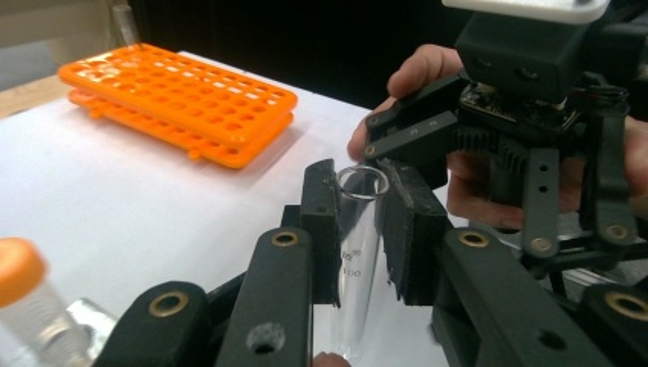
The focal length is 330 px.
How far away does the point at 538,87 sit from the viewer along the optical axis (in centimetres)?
14.2

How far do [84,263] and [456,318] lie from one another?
270 millimetres

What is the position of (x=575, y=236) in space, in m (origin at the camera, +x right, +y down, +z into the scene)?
(0.090, 0.019, 0.118)

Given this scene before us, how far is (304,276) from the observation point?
0.064 meters

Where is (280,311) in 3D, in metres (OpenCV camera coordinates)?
(-0.007, 0.021, 0.055)

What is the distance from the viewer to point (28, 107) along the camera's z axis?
16.26 inches

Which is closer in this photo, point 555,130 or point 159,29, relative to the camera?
point 555,130

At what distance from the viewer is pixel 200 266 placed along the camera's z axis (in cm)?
25.7

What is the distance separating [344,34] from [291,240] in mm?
1013

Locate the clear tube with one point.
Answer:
(359, 253)

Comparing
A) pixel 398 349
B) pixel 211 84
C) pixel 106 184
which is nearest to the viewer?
pixel 398 349

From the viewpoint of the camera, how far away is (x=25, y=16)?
127.9cm

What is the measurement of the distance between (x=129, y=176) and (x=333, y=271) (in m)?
0.305

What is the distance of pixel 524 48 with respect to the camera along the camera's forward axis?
0.132 m

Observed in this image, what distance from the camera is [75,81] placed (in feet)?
1.161

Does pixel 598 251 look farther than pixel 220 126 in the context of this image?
No

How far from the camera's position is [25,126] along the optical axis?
1.162ft

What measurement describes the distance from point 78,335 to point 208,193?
19.0 centimetres
